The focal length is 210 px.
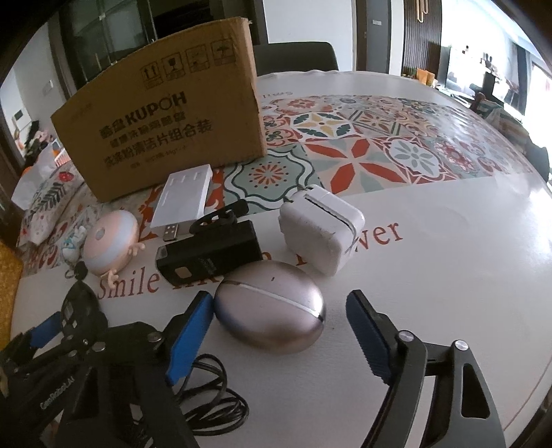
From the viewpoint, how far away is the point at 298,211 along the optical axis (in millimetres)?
113

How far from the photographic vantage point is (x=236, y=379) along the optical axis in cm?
10.2

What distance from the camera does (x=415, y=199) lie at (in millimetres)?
169

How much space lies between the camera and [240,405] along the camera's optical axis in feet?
0.291

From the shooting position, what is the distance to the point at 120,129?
0.472 feet

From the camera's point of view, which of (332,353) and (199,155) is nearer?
(332,353)

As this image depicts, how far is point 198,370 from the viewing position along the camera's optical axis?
0.105 metres

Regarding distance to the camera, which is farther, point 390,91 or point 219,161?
point 390,91

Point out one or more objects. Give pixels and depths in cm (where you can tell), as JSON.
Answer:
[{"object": "black bike light", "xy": [210, 253], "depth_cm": 12.6}, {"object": "white power adapter", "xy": [321, 227], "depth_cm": 10.5}, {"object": "upright cardboard box", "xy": [166, 117], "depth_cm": 15.1}, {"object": "smooth metallic oval case", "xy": [273, 312], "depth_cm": 9.7}, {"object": "black coiled cable", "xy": [217, 423]}]

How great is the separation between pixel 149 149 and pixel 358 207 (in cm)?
20.8

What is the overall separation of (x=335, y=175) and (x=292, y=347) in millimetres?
159

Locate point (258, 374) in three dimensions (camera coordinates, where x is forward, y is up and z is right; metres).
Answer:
(0.104, -0.079, -0.012)

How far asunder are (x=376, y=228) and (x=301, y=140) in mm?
147

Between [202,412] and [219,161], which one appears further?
[219,161]

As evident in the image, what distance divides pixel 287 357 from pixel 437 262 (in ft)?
0.427

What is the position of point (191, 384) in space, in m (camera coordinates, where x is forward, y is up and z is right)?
(0.099, -0.091, -0.053)

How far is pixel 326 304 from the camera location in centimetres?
12.5

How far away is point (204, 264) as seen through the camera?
0.130 m
